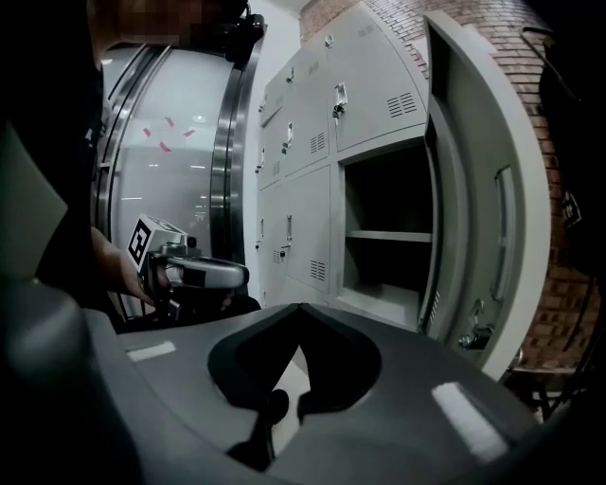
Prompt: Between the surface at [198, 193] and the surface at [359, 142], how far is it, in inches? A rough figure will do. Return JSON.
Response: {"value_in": 35}

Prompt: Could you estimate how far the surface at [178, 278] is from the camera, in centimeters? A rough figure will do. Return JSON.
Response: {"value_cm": 14}

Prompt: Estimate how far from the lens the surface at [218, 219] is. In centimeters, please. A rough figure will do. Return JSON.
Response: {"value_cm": 81}

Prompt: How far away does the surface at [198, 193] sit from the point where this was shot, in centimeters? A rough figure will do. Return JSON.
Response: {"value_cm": 74}

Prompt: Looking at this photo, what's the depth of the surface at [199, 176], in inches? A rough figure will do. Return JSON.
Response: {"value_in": 29}

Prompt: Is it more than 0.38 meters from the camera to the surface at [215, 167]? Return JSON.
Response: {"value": true}

